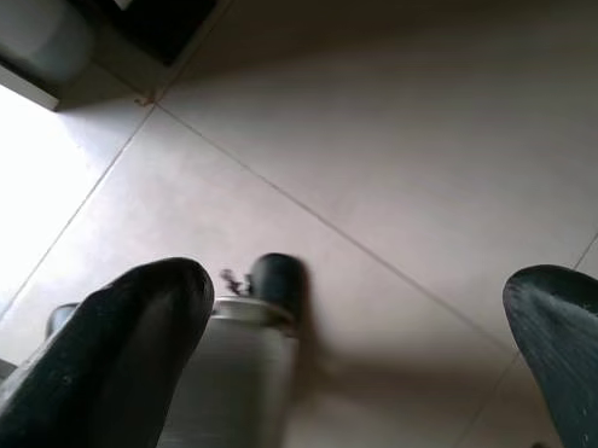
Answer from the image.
Operator: I need to know if point (271, 228) is closer than 400 mm to the camera.
Robot: no
Operator: Tell which is farther away: point (195, 152) or point (584, 302).
Robot: point (195, 152)
Operator: Is it point (360, 313) or point (140, 309) that's closer to the camera?
Robot: point (140, 309)
Operator: Estimate how far from the lens point (63, 268) is. In millimetres, please.
Robot: 659
